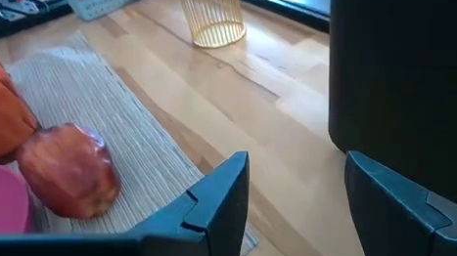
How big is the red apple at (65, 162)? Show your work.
Real size ~ 7.7 cm
Edges: (45, 129), (98, 215)
Apparent size = sqrt((98 - 45)**2 + (215 - 129)**2) = 101 px
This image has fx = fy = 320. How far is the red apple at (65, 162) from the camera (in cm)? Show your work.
Distance = focal length * real size / apparent size = 320 * 7.7 / 101 = 24.4 cm
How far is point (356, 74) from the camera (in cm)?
19.7
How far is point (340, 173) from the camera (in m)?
0.256
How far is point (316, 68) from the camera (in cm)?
36.7
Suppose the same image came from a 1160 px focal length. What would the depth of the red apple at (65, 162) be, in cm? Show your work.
Distance = focal length * real size / apparent size = 1160 * 7.7 / 101 = 88.4 cm
